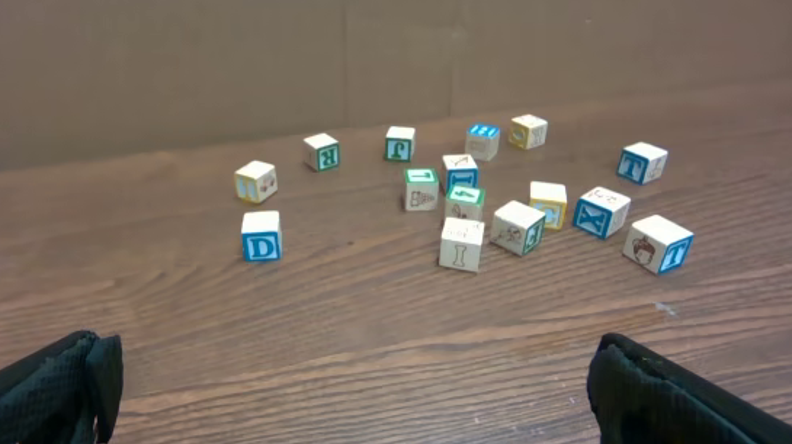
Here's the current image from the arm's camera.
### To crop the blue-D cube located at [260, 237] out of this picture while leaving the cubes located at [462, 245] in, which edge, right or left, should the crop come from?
Left

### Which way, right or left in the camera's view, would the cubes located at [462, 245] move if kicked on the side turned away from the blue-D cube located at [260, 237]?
Left

